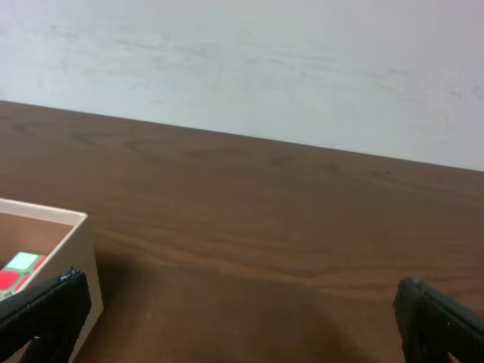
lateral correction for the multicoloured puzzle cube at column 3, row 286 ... left
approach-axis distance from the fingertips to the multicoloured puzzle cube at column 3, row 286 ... 0.09 m
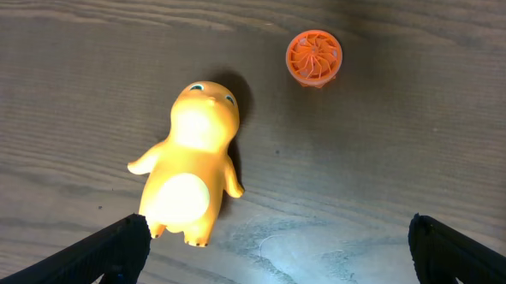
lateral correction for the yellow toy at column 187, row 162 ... left
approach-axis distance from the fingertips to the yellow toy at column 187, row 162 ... 0.12 m
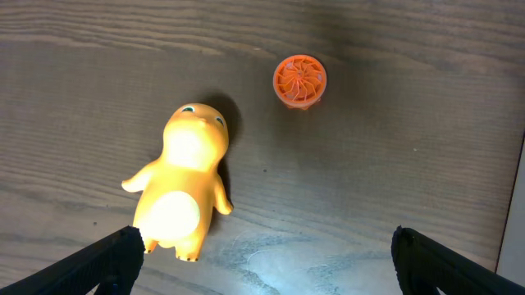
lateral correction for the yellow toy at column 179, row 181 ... left
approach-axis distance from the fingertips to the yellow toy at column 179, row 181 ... 0.12 m
